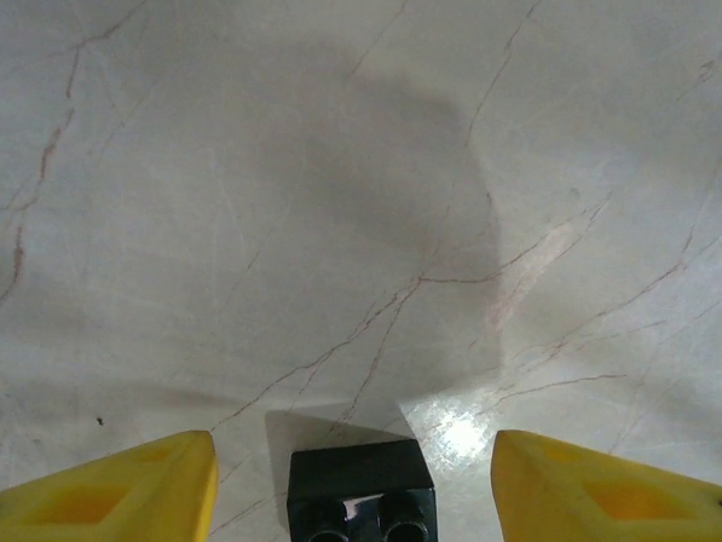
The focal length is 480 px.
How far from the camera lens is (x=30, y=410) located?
0.108 metres

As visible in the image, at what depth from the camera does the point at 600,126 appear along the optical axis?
0.350 feet

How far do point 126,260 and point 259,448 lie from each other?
0.054 metres

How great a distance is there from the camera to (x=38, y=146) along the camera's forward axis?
0.097 m

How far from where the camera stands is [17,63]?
9.4cm

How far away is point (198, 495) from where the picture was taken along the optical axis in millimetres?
82

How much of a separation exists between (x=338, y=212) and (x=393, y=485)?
0.060 meters

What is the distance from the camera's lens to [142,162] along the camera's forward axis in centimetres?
10.0

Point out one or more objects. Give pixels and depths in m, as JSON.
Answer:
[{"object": "small black brick", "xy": [359, 505], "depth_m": 0.099}, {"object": "pale marbled counter", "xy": [334, 167], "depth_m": 0.103}]

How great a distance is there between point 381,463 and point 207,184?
2.89 inches

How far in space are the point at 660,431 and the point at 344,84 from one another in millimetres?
117

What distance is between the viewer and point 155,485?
2.66 inches

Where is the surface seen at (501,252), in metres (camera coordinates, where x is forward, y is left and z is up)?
(0.110, -0.032, 0.004)

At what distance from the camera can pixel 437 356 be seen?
11.4cm

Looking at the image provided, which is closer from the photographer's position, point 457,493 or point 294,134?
point 294,134

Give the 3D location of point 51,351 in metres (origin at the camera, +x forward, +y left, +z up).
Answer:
(0.105, 0.071, -0.018)

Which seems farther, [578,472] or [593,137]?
[593,137]
